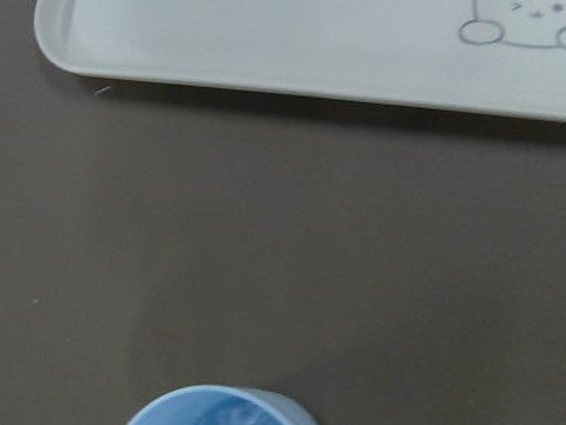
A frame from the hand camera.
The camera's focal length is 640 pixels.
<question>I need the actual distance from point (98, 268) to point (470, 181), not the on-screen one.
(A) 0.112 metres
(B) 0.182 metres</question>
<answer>(B) 0.182 metres</answer>
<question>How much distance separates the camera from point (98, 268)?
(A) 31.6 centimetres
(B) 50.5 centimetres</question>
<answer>(A) 31.6 centimetres</answer>
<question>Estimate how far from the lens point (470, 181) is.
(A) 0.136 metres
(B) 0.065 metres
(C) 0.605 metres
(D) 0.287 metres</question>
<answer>(D) 0.287 metres</answer>
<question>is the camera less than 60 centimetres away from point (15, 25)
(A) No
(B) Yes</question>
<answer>(B) Yes</answer>
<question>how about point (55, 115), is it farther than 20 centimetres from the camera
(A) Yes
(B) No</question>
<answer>(A) Yes</answer>
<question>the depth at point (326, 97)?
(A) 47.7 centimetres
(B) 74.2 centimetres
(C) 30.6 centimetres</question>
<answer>(C) 30.6 centimetres</answer>
